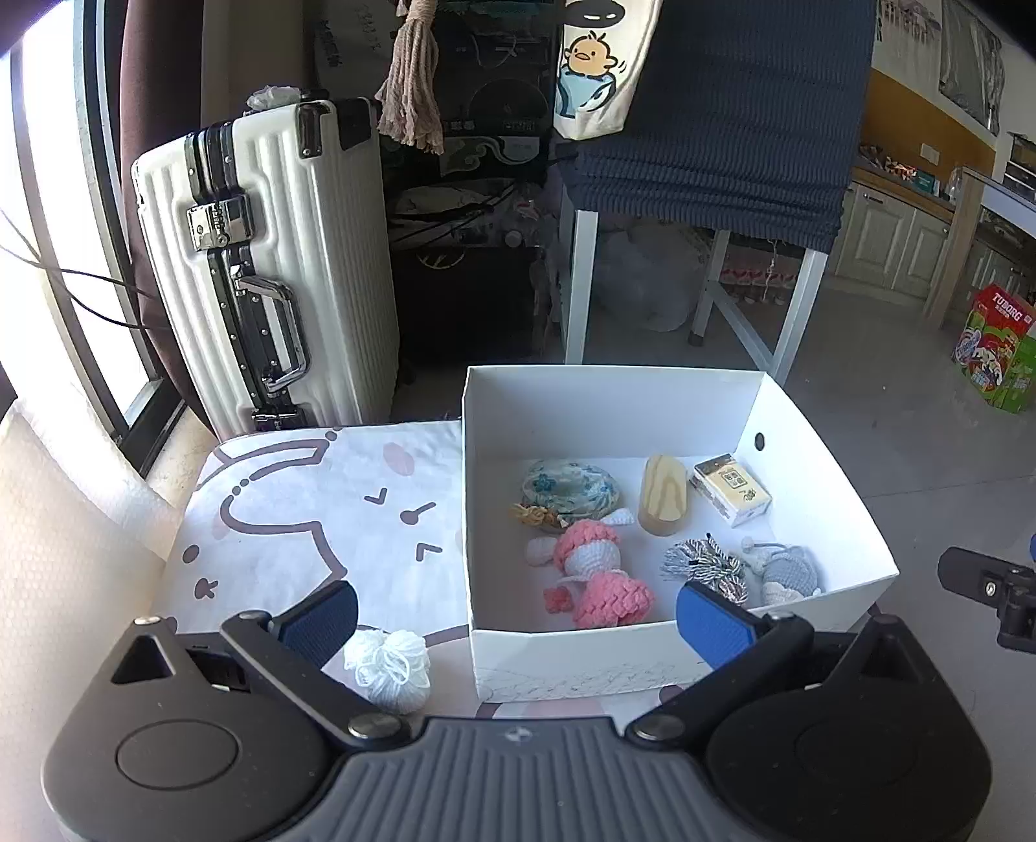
Operator: Considering only the image's vertical axis, to reach the white suitcase at [272, 273], which way does the blue patterned pouch at [570, 483] need to move?
Robot: Up.
Operator: To be at the blue patterned pouch at [570, 483], must the white cardboard box at [570, 655] go farther from the camera or closer to it?
Robot: Farther.
Operator: If the robot picked up the pink crocheted doll at [599, 570], which way would it have to carry it in the image to reach the white suitcase at [272, 273], down or up?
Robot: Up.
Operator: Against the blue patterned pouch at [570, 483], is the white yarn pom-pom at [389, 668] positioned right or left in this shot?
Robot: Left.
Operator: In this photo, with respect to the grey knitted toy at [787, 574], does the cartoon-printed cloth at [311, 512] appear left or right?
Robot: Left.
Operator: Which way, left or right, should the white suitcase at [272, 273] be dragged across the image to reach the pink crocheted doll at [599, 570]?
Robot: Right.
